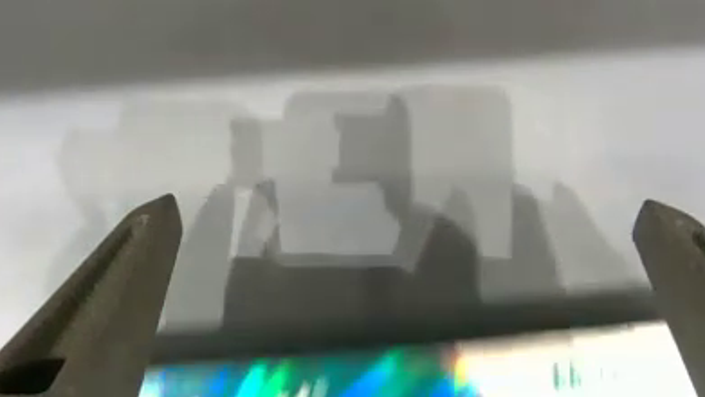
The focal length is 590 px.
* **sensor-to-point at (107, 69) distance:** 24 centimetres.
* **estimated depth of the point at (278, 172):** 22 centimetres.
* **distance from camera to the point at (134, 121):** 23 centimetres.
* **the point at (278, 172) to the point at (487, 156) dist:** 8 centimetres.
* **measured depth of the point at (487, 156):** 23 centimetres.
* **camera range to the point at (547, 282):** 21 centimetres.
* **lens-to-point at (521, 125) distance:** 23 centimetres.
